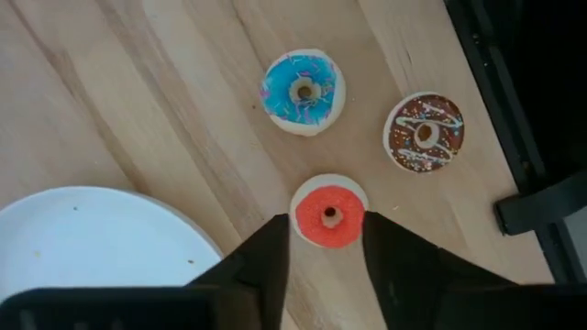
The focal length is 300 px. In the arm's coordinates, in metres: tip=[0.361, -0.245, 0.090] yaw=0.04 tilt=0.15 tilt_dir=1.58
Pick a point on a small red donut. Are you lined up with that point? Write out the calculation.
Small red donut: pixel (329, 217)
Going straight down, the gripper lands at: (310, 170)
Offset right in the image ≈ 0.010 m
Offset up in the image ≈ -0.026 m
Image right, in the arm's axes = (cos(yaw), sin(yaw)) = (cos(0.04), sin(0.04)) = (0.999, 0.040)
Image up, in the arm's axes = (-sin(yaw), cos(yaw)) = (-0.040, 0.999)
Move = offset right × image right + offset up × image up = 0.010 × (0.999, 0.040) + (-0.026) × (-0.040, 0.999) = (0.011, -0.026) m
New position = tip + move = (0.361, -0.245) + (0.011, -0.026) = (0.372, -0.271) m
Distance to move = √(0.011² + (-0.026)²) = 0.028 m
Lined up (within 0.02 m)? 0.028 ≥ 0.02, so no
